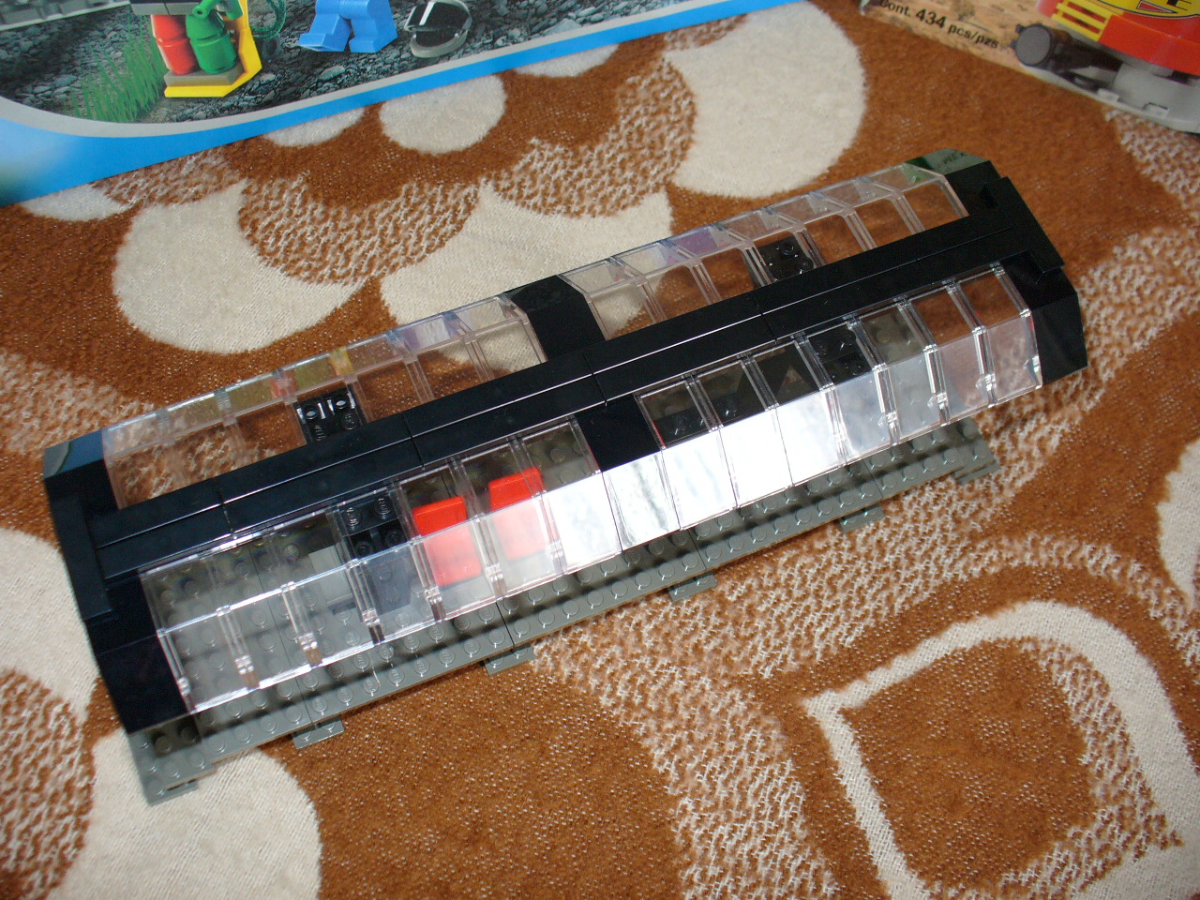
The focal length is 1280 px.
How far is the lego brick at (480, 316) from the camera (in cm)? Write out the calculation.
Edge pixels: (461, 322), (513, 304)
True size ≈ 1.4 cm
Size in the image = √((513 − 461)² + (322 − 304)²) = 55 px
Depth = focal length × true size / size in the image = 1280 × 1.4 / 55 = 32.6 cm
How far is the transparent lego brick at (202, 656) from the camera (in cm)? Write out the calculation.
Edge pixels: (194, 620), (225, 701)
True size ≈ 2.0 cm
Size in the image = √((225 − 194)² + (701 − 620)²) = 87 px
Depth = focal length × true size / size in the image = 1280 × 2.0 / 87 = 29.4 cm
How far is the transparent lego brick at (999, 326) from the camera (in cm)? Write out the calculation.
Edge pixels: (986, 272), (1022, 394)
True size ≈ 3.4 cm
Size in the image = √((1022 − 986)² + (394 − 272)²) = 127 px
Depth = focal length × true size / size in the image = 1280 × 3.4 / 127 = 34.3 cm
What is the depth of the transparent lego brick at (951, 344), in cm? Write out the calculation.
Edge pixels: (935, 289), (973, 411)
True size ≈ 3.4 cm
Size in the image = √((973 − 935)² + (411 − 289)²) = 128 px
Depth = focal length × true size / size in the image = 1280 × 3.4 / 128 = 34.0 cm
